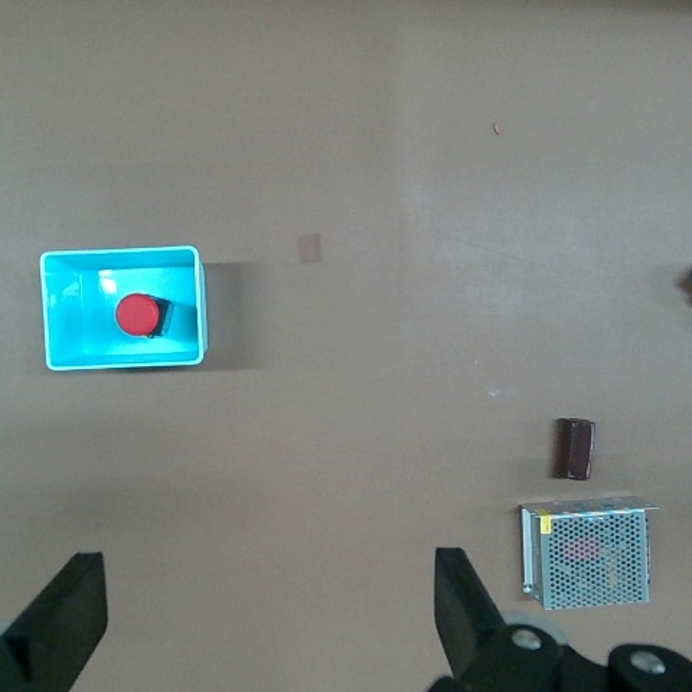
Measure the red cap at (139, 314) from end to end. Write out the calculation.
True size ≈ 3.9 cm
Edges: (116, 314), (159, 314)
Size in pixels = 159 - 116 = 43 px
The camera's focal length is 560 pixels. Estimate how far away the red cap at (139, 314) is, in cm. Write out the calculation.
Depth = focal length × true size / size in pixels = 560 × 3.9 / 43 = 50.8 cm
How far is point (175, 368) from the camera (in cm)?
58.1
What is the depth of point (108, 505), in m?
0.586
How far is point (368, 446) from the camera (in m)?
0.590
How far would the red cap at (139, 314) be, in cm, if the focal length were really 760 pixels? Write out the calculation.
Depth = focal length × true size / size in pixels = 760 × 3.9 / 43 = 68.9 cm
